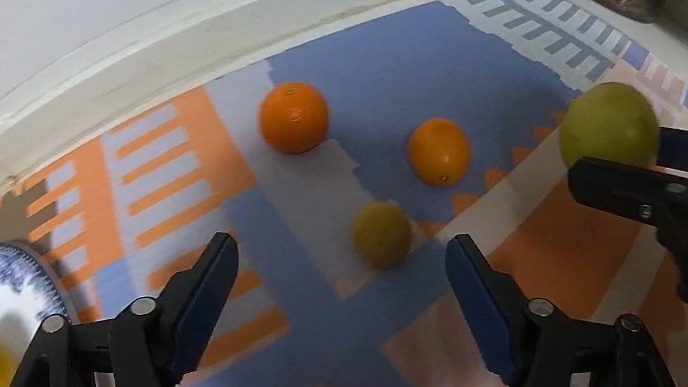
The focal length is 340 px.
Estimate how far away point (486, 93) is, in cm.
22.5
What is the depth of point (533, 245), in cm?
14.8
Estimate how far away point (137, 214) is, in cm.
16.9
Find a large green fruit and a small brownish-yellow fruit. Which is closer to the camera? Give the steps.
Large green fruit: pixel (611, 123), depth ≈ 9.5 cm
Small brownish-yellow fruit: pixel (380, 229), depth ≈ 13.7 cm
Comparison: 9.5 < 13.7
Closer: large green fruit
